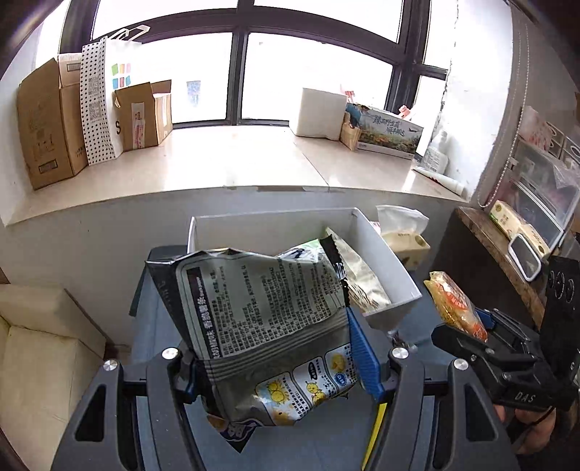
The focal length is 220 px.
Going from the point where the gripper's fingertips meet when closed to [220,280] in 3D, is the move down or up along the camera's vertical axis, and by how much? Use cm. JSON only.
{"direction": "up", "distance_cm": 2.4}

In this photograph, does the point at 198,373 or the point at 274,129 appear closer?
the point at 198,373

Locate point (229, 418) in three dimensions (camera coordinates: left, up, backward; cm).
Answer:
(2.4, -6.9, -7.1)

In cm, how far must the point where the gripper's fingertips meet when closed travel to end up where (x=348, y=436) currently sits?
24.6

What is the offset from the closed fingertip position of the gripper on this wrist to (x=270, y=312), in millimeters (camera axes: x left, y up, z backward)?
(6, 10, 42)

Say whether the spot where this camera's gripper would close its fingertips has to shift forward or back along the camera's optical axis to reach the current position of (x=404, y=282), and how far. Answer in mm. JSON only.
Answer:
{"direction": "forward", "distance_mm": 157}

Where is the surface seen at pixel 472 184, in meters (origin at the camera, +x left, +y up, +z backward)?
(-0.623, 0.223, -0.528)

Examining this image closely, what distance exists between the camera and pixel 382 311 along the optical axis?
23.5cm

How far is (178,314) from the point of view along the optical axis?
2.94 inches

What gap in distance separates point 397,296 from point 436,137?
68.5 centimetres

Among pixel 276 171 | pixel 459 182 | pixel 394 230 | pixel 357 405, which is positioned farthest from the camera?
pixel 459 182

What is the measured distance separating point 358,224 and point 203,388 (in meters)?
0.373

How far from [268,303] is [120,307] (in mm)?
683

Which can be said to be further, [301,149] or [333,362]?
[301,149]

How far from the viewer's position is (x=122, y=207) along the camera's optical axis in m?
0.340

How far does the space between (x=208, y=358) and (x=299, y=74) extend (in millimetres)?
980

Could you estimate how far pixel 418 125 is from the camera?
0.639 metres

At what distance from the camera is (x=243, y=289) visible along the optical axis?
8.6cm

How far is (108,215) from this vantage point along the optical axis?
34.0cm

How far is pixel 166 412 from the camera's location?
45mm

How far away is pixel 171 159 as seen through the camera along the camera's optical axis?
1.514ft

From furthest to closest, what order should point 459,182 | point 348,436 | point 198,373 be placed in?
1. point 459,182
2. point 348,436
3. point 198,373

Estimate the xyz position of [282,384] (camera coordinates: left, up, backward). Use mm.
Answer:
(2, -58, -85)

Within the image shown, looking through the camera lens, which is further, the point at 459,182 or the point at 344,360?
the point at 459,182

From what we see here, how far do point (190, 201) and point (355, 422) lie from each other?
0.452m

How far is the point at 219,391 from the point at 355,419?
0.269 metres

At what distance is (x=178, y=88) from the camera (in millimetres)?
618
